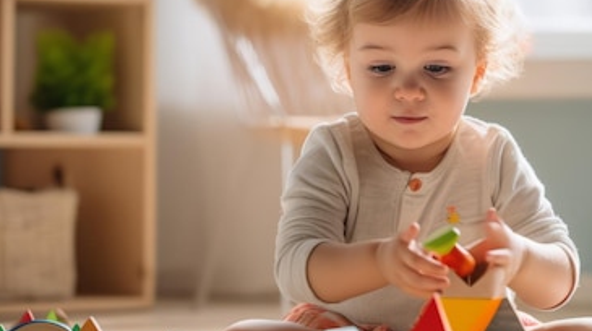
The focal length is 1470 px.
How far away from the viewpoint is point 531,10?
3.44 m

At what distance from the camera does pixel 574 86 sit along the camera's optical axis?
318 cm

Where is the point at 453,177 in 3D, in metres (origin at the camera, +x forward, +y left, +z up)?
(1.69, -0.18, -0.01)

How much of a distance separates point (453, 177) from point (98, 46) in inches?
67.1

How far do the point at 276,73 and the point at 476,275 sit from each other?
172cm

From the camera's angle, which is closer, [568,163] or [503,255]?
[503,255]

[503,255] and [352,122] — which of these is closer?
[503,255]

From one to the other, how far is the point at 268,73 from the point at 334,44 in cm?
136

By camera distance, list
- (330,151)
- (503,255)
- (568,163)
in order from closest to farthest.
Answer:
1. (503,255)
2. (330,151)
3. (568,163)

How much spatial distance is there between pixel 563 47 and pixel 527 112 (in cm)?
19

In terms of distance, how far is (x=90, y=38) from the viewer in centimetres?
331

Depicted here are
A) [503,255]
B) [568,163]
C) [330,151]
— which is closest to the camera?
[503,255]

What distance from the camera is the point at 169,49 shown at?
3493 mm

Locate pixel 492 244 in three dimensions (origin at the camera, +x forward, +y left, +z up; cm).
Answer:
(141, -19, -8)

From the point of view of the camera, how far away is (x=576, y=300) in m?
3.22

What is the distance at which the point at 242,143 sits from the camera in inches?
137

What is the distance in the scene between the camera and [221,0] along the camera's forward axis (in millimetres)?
3055

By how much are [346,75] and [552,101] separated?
1650 mm

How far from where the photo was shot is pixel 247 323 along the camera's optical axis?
1.66 m

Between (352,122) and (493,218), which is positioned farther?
(352,122)

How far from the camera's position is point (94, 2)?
319 centimetres

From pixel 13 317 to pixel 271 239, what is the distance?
0.72 metres

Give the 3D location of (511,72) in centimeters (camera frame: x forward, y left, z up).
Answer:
(183, -27, 12)
